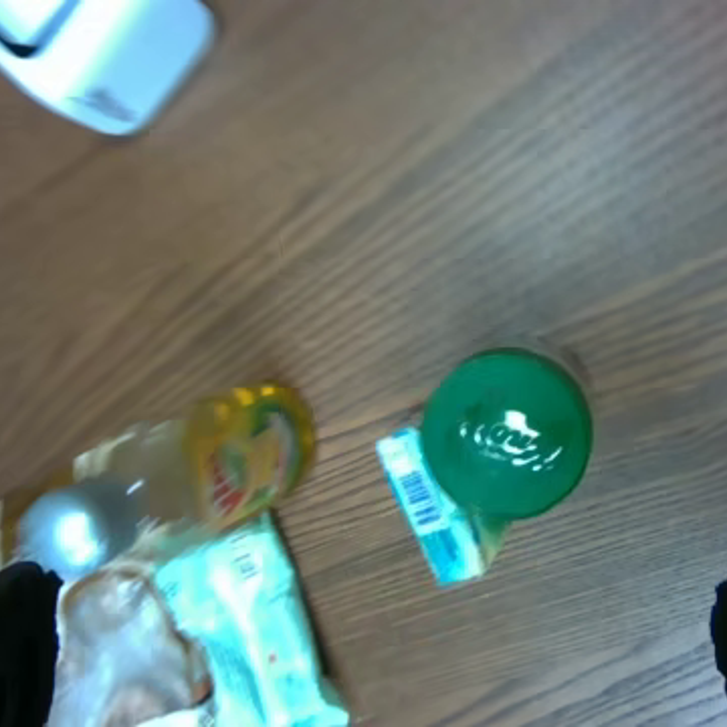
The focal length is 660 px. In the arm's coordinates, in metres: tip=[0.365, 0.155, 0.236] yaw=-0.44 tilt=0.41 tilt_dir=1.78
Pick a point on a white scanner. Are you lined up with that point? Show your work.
White scanner: at (99, 57)
Spot straight below the gripper: (510, 409)
Offset right in the image ≈ -0.210 m
Offset up in the image ≈ 0.159 m
Image right, in the arm's axes = (cos(yaw), sin(yaw)) = (cos(-0.44), sin(-0.44)) = (0.905, -0.426)
Image up, in the arm's axes = (-sin(yaw), cos(yaw)) = (0.426, 0.905)
Move = offset right × image right + offset up × image up = -0.210 × (0.905, -0.426) + 0.159 × (0.426, 0.905) = (-0.122, 0.233) m
Target = tip + move = (0.365, 0.155) + (-0.122, 0.233) = (0.243, 0.388) m
Distance to move = √((-0.122)² + 0.233²) = 0.263 m
Lined up (within 0.02 m)? 0.263 ≥ 0.02, so no
